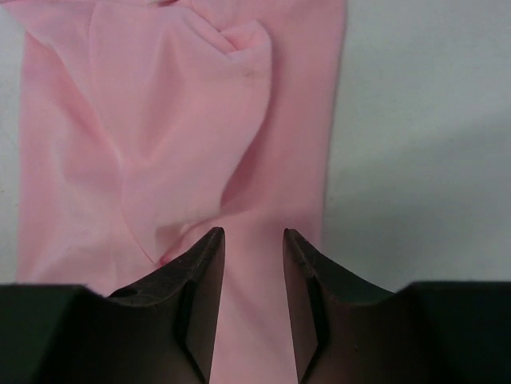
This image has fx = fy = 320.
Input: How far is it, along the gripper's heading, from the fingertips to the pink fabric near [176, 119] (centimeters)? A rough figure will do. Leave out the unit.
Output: 9
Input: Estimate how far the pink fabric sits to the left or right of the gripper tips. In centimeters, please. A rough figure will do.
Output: left: 5
